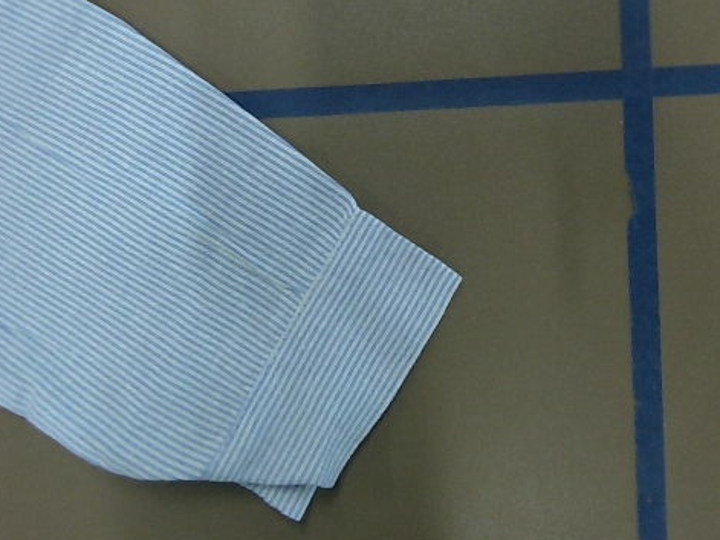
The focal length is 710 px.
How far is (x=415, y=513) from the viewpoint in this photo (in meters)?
0.25

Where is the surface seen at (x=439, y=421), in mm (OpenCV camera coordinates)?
(28, 53, 248)

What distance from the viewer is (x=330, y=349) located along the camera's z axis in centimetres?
24.6

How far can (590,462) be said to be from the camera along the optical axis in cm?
24.2

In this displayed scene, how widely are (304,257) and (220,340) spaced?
0.135ft

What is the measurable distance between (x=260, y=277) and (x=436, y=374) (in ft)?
0.23

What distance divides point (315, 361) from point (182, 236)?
0.209 feet

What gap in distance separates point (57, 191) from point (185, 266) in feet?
0.18

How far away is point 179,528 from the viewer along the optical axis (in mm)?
259

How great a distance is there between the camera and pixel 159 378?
25.1cm

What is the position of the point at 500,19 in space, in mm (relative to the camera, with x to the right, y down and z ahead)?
(48, -86, 236)

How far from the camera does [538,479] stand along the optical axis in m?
0.24

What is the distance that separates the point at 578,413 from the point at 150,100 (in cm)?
18.4

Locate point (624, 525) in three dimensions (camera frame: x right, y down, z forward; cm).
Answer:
(9.1, 8.8, 24.3)

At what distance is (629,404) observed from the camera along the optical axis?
240 millimetres

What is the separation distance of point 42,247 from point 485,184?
15.8 centimetres

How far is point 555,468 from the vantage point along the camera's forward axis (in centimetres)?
24.4

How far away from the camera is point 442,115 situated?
0.24 m
